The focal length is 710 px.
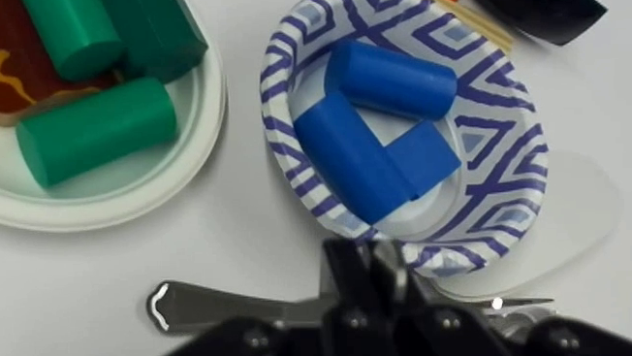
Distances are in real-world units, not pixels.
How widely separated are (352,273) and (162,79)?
19.1 centimetres

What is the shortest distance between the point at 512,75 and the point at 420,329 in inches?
10.52

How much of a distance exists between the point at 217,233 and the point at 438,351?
0.660ft

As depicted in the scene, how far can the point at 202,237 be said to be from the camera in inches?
12.09

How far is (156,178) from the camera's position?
28.9 centimetres

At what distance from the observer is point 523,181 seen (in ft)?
1.132

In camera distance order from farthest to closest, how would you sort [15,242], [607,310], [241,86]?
[607,310], [241,86], [15,242]

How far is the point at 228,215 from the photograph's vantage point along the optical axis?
317 mm

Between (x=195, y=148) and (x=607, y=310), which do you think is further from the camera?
(x=607, y=310)

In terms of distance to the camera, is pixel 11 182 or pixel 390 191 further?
pixel 390 191

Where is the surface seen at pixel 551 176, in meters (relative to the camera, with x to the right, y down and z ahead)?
(0.127, -0.001, 0.408)

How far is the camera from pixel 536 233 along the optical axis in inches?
15.14

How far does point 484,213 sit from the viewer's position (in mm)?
344

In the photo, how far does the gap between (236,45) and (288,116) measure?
0.073 meters

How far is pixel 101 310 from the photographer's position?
0.274 m

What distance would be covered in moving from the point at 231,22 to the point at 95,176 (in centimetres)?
11.8

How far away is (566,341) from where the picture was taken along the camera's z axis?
0.404 ft

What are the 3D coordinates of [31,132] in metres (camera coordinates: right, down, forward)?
(-0.110, -0.018, 0.266)

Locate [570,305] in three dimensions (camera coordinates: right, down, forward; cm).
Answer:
(13.0, 6.6, 38.5)

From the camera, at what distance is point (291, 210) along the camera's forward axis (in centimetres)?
33.4

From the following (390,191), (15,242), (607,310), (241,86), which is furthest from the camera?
(607,310)

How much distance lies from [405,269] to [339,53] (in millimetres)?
214

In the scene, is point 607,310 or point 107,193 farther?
point 607,310
